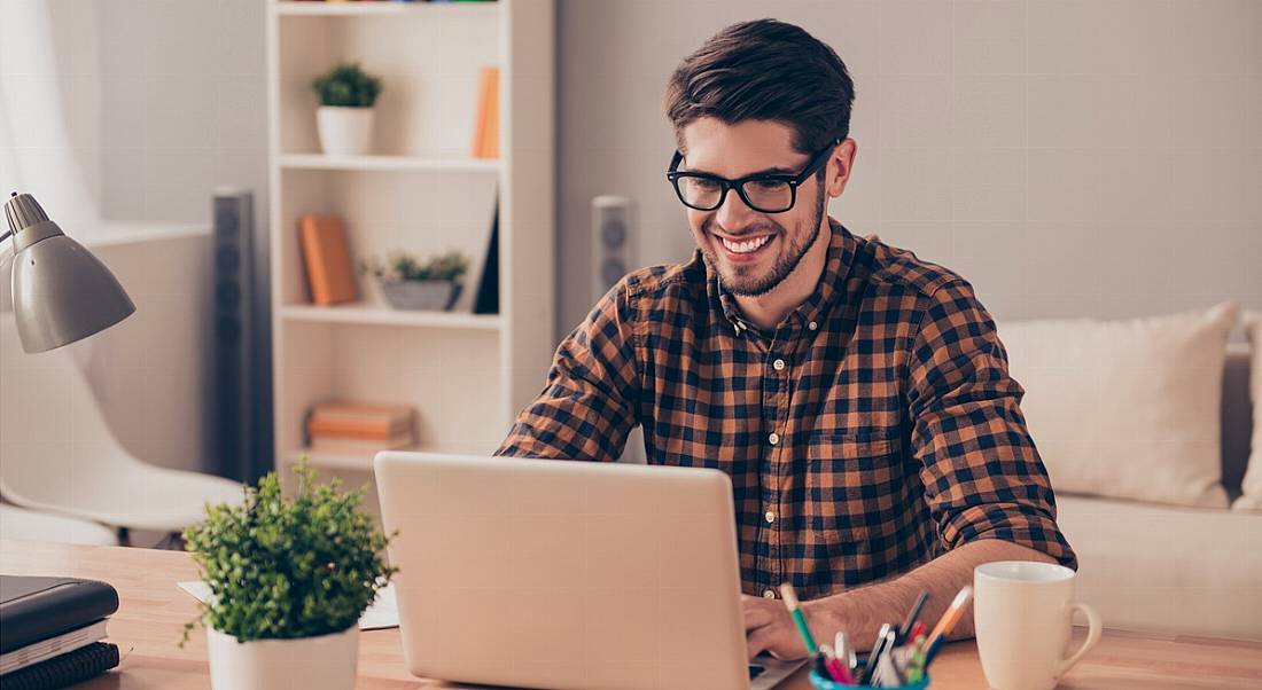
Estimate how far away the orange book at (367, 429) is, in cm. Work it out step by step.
Opposite edges: (308, 427), (412, 431)
Actual size across the line of sight ≈ 26.9 cm
Size in the image = √((412 - 308)² + (431 - 427)²) = 104 px
Focal length ≈ 1440 px
Depth = focal length · actual size / size in the image = 1440 · 26.9 / 104 = 372.5 cm
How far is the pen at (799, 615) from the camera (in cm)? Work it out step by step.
Opposite edges: (783, 583), (814, 656)
Actual size across the line of sight ≈ 6.4 cm
Size in the image = √((814 - 783)² + (656 - 583)²) = 79 px
Depth = focal length · actual size / size in the image = 1440 · 6.4 / 79 = 116.7 cm
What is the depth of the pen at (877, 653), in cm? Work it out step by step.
Opposite edges: (890, 624), (870, 687)
Actual size across the line of sight ≈ 5.0 cm
Size in the image = √((890 - 870)² + (687 - 624)²) = 66 px
Depth = focal length · actual size / size in the image = 1440 · 5.0 / 66 = 109.1 cm
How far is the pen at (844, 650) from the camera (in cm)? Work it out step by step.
Opposite edges: (834, 634), (853, 672)
Actual size across the line of sight ≈ 3.2 cm
Size in the image = √((853 - 834)² + (672 - 634)²) = 42 px
Depth = focal length · actual size / size in the image = 1440 · 3.2 / 42 = 109.7 cm
